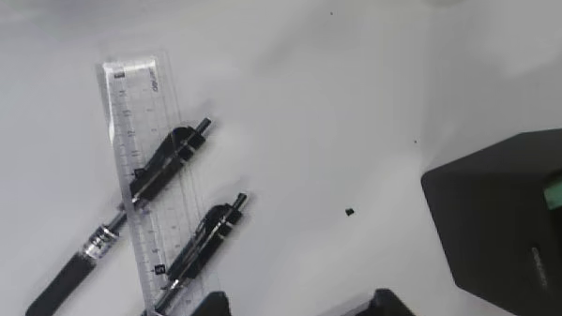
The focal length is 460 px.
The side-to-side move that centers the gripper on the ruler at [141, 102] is 78 mm left.
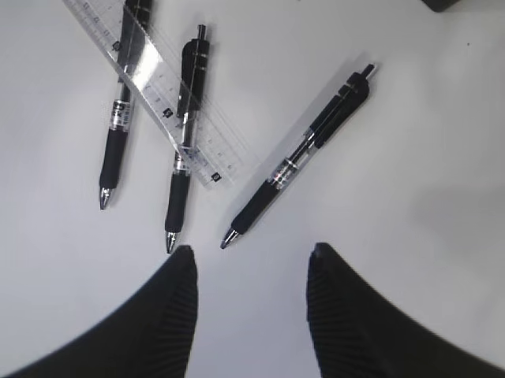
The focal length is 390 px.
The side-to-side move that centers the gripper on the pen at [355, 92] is 65 mm right.
